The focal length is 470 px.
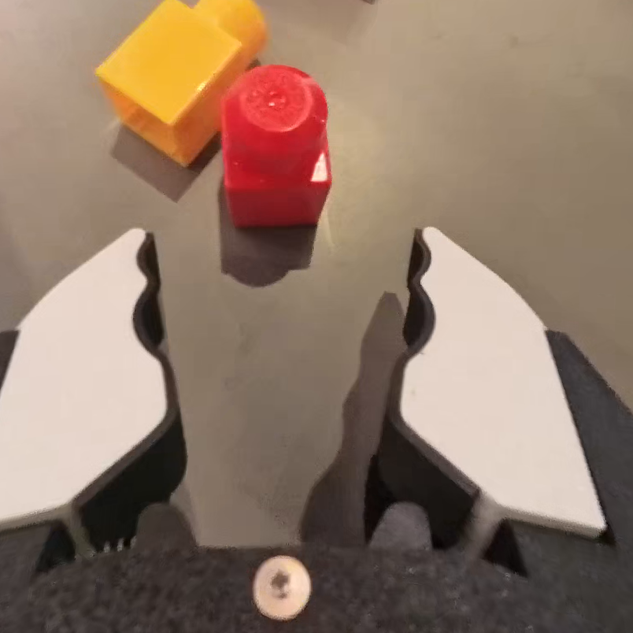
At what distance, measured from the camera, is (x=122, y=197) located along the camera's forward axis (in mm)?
162

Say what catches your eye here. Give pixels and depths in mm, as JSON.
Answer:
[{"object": "one-stud red block", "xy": [274, 156], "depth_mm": 117}, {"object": "grey table", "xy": [574, 129], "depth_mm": 183}, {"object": "yellow block", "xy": [175, 74], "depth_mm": 136}]

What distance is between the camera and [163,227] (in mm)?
163

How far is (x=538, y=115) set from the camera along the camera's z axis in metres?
0.18

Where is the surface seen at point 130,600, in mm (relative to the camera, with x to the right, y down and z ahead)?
(-20, 29, 51)

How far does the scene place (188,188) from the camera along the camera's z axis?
0.541ft

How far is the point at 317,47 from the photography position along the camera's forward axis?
17.6 centimetres

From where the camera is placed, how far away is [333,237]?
0.17 m

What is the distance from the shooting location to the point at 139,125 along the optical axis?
15.4 centimetres

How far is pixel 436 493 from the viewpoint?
0.07 metres
